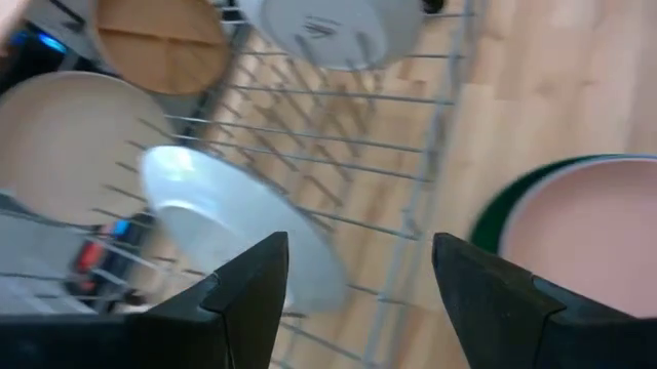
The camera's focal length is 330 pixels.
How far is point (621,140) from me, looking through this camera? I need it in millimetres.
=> 338 mm
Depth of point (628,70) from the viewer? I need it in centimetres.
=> 35.9 cm
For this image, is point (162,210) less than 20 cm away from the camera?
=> No
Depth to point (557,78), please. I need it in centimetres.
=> 38.5 cm
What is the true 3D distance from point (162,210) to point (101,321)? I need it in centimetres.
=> 25.8 cm
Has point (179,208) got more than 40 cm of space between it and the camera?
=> No
